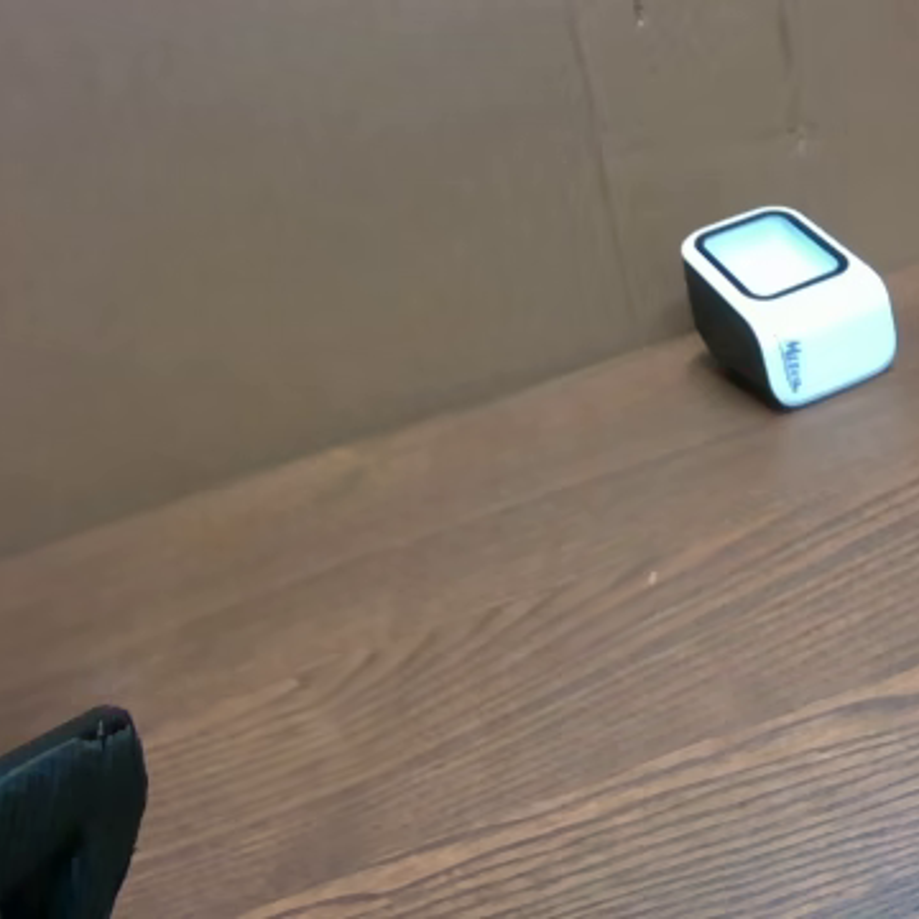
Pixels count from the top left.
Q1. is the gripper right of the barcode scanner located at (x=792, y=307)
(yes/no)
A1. no

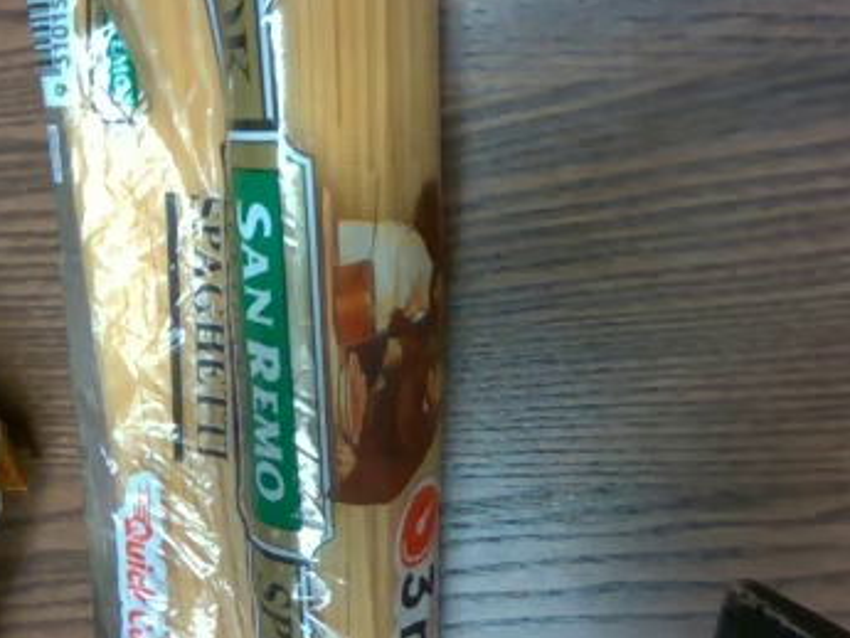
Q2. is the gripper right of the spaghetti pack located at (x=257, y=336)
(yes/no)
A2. yes

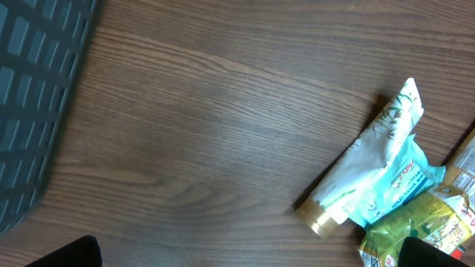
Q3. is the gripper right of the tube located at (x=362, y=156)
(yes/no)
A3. no

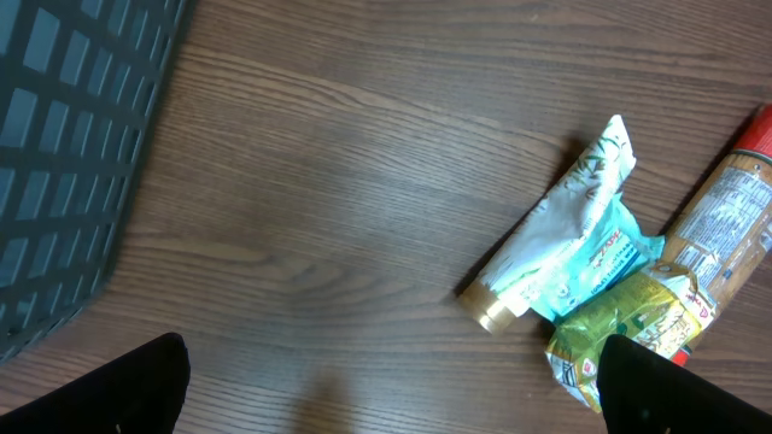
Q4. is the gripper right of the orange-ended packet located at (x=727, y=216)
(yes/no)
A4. no

